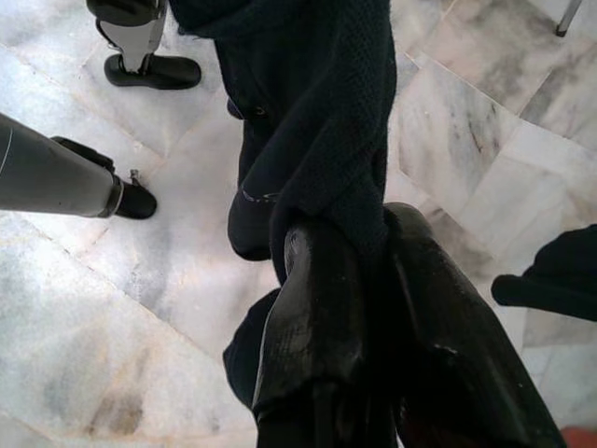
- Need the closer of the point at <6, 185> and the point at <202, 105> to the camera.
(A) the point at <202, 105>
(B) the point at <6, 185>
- B
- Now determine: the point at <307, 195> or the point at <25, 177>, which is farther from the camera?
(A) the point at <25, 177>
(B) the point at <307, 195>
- A
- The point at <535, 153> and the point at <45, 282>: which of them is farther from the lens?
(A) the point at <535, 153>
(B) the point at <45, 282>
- A
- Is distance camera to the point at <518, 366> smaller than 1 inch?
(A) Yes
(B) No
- B
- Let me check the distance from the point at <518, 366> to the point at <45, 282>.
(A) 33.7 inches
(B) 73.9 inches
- A
